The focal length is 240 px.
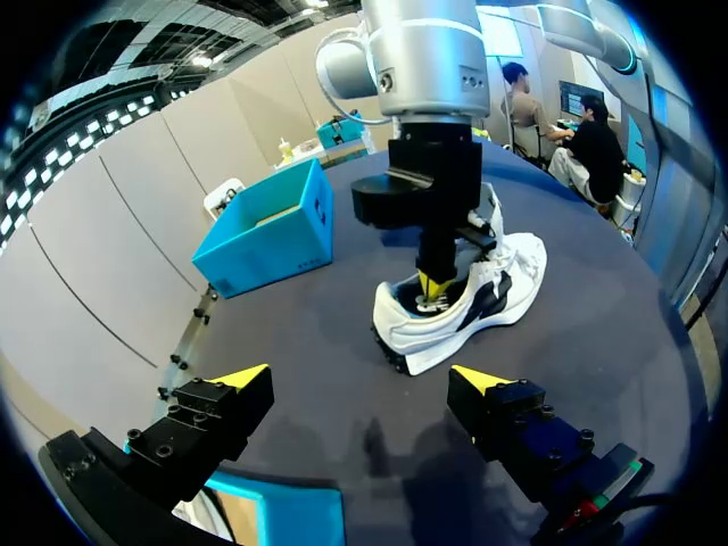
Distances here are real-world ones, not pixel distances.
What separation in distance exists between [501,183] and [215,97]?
2.778 metres

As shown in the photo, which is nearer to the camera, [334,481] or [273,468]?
[334,481]

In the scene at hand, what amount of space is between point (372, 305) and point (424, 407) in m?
0.184

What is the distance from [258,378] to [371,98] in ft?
7.912

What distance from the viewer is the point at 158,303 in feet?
4.759

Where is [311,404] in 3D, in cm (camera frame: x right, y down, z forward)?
(-7.1, 17.5, 29.8)

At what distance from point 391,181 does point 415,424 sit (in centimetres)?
26.1

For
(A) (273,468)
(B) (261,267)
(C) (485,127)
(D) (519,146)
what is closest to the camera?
(A) (273,468)

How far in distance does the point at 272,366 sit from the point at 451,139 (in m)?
0.393

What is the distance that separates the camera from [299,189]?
0.734 m

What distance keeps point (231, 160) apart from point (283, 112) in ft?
2.500

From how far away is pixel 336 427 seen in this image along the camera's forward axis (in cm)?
26.6

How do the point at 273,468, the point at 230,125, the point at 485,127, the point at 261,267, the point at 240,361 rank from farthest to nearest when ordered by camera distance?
the point at 230,125 → the point at 485,127 → the point at 261,267 → the point at 240,361 → the point at 273,468

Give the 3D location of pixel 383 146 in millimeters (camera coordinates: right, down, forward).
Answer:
(215, -1301, 2104)

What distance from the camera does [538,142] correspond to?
4.235 ft

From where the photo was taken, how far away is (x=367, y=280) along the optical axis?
16.95 inches

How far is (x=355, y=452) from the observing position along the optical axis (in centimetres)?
23.6

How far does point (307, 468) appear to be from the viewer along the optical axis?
23.1cm

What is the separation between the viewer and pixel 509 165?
0.572 meters

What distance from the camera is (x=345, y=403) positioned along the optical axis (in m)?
0.287

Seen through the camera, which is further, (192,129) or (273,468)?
(192,129)

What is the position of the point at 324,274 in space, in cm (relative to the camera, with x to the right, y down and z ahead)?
(-7.4, -0.8, 47.8)
